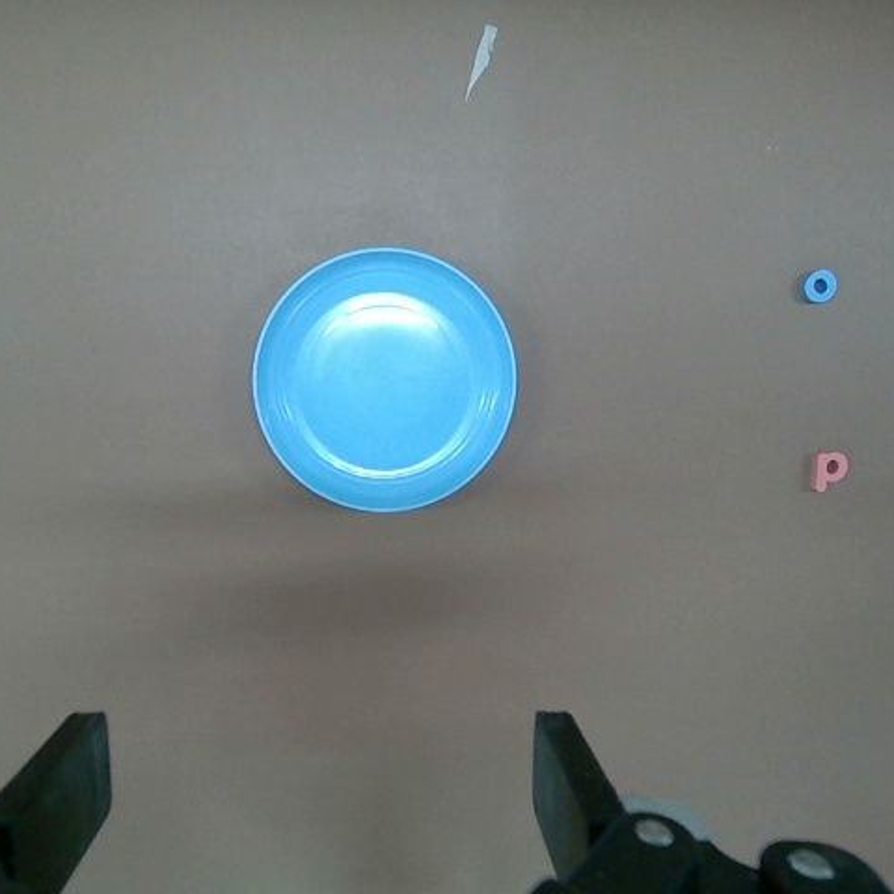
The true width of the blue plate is 19.9 centimeters.
